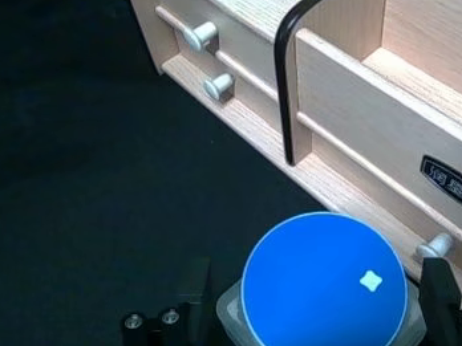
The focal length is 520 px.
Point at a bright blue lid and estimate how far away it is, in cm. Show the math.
Position in the image: (324, 292)
Edge pixels: (242, 292), (406, 292)
Span in pixels = 406 − 242 = 164 px
True span ≈ 5.3 cm
Depth = focal length × true span ÷ span in pixels = 520 × 5.3 ÷ 164 = 16.8 cm
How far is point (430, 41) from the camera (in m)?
0.227
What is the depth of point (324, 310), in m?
0.164
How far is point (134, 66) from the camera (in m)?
0.321
